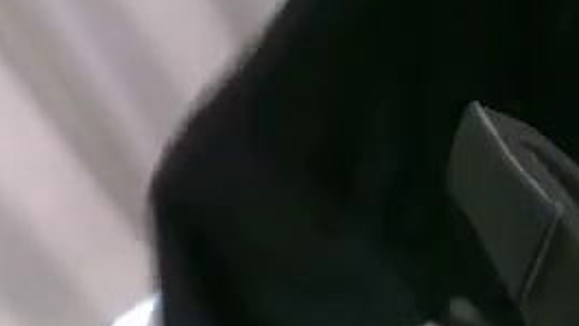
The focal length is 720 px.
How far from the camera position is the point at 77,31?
107.7cm

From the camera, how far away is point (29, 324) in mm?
1205

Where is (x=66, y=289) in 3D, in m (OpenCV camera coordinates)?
(-0.404, 0.233, 1.242)

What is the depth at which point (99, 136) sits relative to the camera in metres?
1.178

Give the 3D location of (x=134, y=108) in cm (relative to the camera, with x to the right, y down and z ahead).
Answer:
(-27.0, -9.3, 120.4)

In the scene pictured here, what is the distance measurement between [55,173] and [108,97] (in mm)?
156

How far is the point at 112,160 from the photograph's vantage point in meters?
1.213

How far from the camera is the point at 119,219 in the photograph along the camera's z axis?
4.146 ft

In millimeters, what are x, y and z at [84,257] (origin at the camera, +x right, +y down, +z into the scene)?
(-372, 173, 1243)

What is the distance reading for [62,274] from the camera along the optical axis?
1.224 metres

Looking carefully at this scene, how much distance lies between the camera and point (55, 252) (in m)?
1.198

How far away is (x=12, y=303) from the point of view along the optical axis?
1166 millimetres

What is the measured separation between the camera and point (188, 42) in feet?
4.067
